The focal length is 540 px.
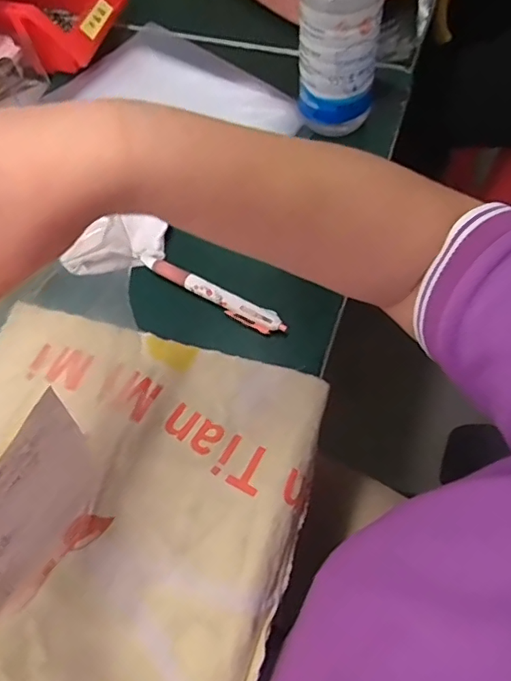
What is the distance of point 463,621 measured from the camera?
246 mm

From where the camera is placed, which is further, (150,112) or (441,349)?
(441,349)

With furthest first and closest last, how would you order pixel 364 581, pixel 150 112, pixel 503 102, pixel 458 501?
pixel 503 102 > pixel 364 581 > pixel 458 501 > pixel 150 112

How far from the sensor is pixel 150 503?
1.233 ft

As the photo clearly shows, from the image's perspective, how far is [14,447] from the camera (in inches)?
11.31

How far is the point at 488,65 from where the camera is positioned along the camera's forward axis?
1.191 meters

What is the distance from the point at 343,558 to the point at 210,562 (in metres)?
0.087

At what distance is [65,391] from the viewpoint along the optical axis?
16.65 inches

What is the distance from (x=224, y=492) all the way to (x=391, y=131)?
0.379 metres

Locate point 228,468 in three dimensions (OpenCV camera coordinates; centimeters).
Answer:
(-1.9, 9.1, 38.7)

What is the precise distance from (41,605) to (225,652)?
0.406 feet

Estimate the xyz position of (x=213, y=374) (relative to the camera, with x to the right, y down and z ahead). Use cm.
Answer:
(-3.3, 2.6, 42.5)

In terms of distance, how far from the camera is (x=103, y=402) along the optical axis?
0.419m

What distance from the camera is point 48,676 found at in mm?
335

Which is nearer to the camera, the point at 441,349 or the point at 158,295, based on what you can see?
the point at 441,349

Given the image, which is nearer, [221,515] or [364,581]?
[364,581]

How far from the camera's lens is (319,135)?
0.530 metres

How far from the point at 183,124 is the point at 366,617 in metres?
0.264

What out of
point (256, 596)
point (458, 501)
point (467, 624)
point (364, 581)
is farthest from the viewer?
point (256, 596)

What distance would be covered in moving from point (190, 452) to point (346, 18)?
354mm

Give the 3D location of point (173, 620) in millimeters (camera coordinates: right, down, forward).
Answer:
(-52, 176, 343)

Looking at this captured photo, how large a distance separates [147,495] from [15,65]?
44.4 cm

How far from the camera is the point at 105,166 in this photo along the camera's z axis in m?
0.202
